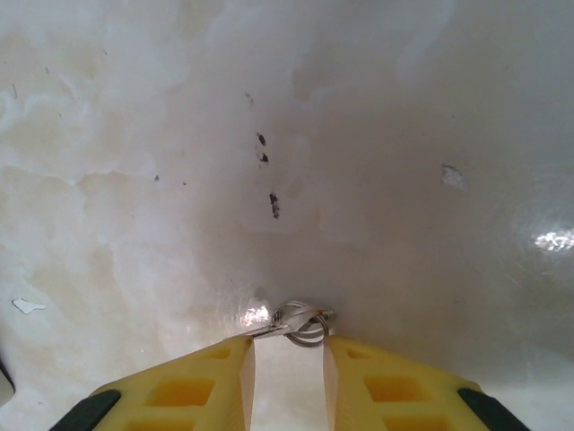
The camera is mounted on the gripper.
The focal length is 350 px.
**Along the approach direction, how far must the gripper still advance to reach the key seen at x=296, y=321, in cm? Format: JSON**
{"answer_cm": 0.6}

